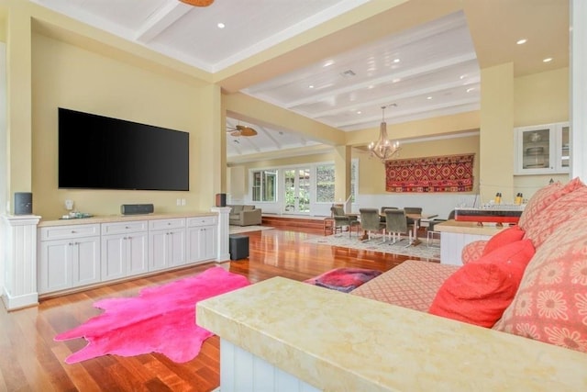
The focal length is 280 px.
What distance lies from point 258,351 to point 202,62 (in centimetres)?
480

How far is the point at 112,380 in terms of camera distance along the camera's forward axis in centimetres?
176

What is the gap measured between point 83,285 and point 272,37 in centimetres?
394

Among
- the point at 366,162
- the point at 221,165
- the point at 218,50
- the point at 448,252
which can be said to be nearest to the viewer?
the point at 448,252

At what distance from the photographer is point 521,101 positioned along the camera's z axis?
429 centimetres

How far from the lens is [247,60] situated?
13.7 feet

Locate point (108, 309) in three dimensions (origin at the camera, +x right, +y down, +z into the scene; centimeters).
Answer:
(-182, 112, 279)

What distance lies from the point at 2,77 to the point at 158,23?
6.05 feet

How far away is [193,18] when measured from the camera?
3490 millimetres

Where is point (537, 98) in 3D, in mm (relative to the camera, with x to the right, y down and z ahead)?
(3593, -1435, 4168)

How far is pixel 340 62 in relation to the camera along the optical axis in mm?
4578

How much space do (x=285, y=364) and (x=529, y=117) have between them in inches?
208

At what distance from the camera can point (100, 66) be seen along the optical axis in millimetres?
3814

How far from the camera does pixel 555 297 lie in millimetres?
639

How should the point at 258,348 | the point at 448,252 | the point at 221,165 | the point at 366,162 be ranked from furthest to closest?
1. the point at 366,162
2. the point at 221,165
3. the point at 448,252
4. the point at 258,348

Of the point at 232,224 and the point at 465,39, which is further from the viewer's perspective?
the point at 232,224

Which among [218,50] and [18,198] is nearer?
[18,198]

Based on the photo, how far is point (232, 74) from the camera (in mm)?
4402

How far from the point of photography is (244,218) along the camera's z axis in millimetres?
10234

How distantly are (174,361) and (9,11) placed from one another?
3837 mm

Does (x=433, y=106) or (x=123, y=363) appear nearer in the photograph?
(x=123, y=363)

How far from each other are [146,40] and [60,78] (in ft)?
3.79

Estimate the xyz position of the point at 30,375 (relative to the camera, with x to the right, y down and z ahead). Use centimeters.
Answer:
(-169, 115, 182)
